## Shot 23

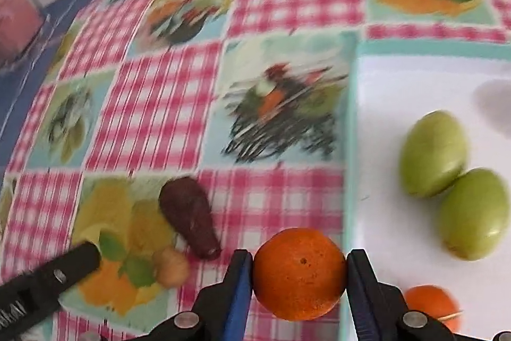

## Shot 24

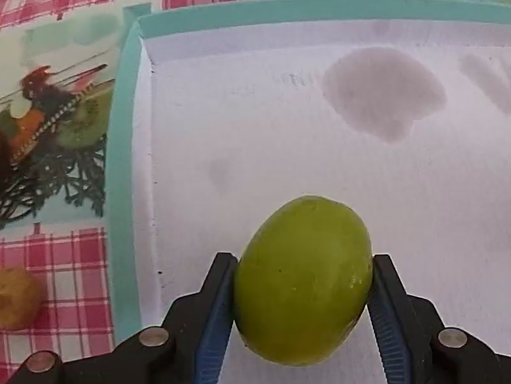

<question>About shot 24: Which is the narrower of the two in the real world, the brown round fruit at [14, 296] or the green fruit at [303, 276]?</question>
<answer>The brown round fruit</answer>
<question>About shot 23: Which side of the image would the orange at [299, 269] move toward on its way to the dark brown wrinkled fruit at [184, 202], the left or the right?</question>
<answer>Left</answer>
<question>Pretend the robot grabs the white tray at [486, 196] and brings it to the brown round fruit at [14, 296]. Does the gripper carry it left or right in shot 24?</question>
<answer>Left</answer>
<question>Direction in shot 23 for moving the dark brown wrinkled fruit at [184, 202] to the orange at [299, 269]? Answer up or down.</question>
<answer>Down</answer>
